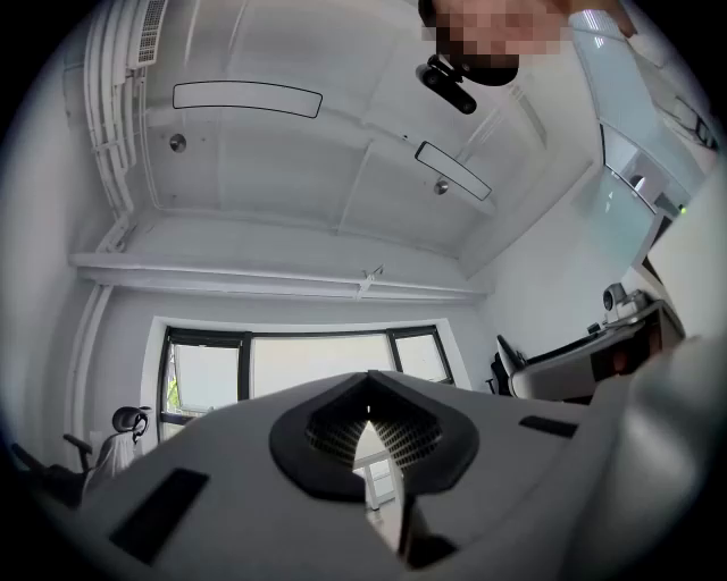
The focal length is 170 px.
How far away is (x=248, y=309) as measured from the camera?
4.646 feet

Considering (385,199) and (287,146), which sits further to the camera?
(385,199)

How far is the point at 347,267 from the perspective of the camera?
2.048 m

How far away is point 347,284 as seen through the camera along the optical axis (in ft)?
5.249

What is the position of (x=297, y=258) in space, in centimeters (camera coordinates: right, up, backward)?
(-75.3, 35.4, -182.5)

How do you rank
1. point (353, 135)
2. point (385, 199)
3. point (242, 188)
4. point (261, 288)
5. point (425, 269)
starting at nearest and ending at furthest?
point (261, 288)
point (353, 135)
point (242, 188)
point (385, 199)
point (425, 269)

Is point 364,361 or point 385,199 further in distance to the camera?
point 385,199

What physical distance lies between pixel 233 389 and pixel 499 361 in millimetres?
3540

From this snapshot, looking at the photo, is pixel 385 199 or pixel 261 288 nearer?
pixel 261 288

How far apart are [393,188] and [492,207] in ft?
6.402

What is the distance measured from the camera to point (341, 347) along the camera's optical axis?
1938 millimetres

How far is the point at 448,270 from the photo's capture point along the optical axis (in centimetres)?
302.0

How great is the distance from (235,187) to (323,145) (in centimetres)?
113.0

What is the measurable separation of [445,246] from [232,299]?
3.514 metres

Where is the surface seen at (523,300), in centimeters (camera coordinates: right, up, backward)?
(251.8, -16.6, -215.0)

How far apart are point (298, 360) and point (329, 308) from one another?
2.152ft

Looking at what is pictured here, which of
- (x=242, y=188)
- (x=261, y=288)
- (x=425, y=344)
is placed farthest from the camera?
(x=425, y=344)

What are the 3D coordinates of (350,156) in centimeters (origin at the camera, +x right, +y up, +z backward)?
(-15.6, 149.1, -161.9)

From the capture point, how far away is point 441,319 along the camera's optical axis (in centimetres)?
239.3

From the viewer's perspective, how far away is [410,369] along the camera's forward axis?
2079mm

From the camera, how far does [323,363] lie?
5.752 ft

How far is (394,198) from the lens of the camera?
2.156m

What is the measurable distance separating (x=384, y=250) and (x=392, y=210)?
593mm
